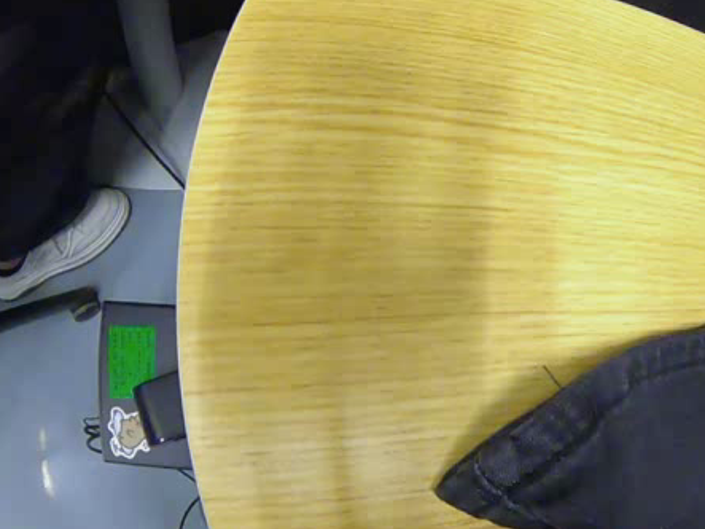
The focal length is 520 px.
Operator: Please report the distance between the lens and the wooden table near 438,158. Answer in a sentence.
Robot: That's 153 mm.
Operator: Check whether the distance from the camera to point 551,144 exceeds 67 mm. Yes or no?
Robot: yes
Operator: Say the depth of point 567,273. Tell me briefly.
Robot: Estimated at 149 mm.
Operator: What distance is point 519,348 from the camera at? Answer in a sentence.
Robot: I'd say 142 mm.
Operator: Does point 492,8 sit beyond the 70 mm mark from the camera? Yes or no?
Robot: yes
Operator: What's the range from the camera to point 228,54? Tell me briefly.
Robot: Looks like 152 mm.
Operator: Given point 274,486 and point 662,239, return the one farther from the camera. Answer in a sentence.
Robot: That's point 662,239.
